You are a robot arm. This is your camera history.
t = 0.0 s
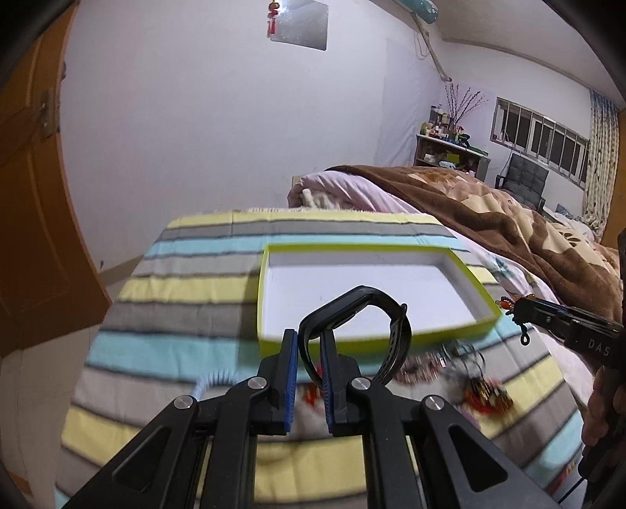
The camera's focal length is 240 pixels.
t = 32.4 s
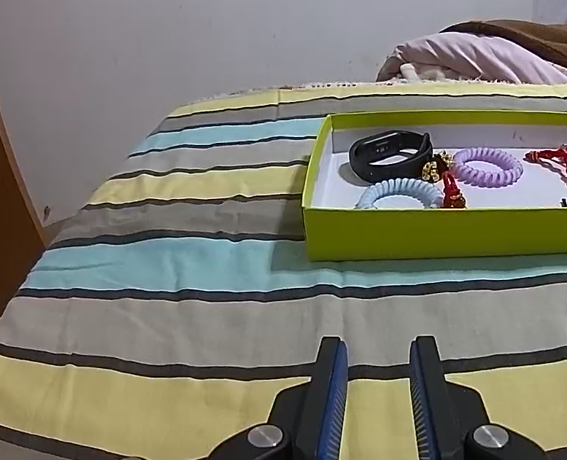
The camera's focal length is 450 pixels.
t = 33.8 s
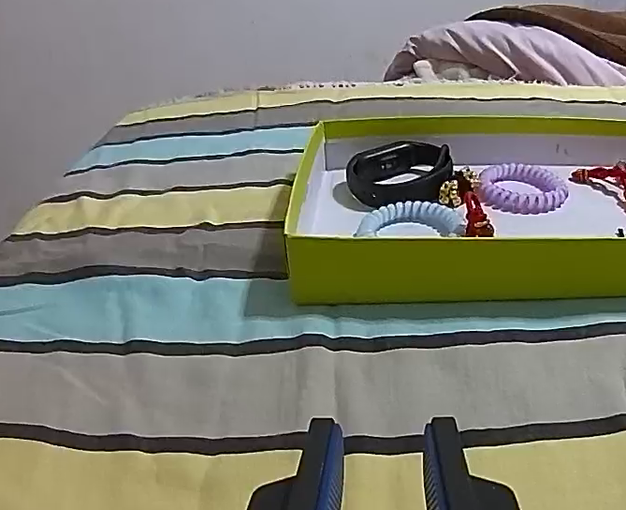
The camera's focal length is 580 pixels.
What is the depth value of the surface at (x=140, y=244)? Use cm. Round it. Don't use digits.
thirty-one centimetres

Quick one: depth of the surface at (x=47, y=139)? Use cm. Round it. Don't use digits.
one hundred twenty-two centimetres

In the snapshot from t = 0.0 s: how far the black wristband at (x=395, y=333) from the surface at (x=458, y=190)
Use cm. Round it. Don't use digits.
ninety-one centimetres

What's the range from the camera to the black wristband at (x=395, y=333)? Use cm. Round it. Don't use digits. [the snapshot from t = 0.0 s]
thirteen centimetres

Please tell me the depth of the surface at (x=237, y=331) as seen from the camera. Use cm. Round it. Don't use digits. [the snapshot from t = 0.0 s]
twenty-three centimetres

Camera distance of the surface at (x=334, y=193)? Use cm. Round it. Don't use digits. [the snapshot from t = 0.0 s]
seventy centimetres

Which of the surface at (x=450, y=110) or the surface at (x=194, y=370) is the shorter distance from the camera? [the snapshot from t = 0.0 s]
the surface at (x=194, y=370)

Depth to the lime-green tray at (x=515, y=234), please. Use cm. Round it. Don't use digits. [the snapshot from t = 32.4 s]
twenty-two centimetres

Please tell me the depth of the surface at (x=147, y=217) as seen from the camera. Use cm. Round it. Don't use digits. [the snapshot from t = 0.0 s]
one hundred centimetres

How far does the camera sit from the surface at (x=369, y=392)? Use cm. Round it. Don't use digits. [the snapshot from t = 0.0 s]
seven centimetres

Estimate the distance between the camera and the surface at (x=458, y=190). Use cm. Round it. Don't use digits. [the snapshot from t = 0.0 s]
seventy-seven centimetres

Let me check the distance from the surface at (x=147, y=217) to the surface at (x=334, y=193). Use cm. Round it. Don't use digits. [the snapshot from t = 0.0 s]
ninety-five centimetres

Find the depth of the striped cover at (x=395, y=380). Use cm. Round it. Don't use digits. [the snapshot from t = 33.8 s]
twenty-one centimetres

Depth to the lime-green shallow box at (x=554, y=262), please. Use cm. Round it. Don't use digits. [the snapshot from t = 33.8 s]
twenty-three centimetres

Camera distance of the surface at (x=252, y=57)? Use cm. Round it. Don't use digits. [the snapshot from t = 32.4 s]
one hundred thirty-one centimetres

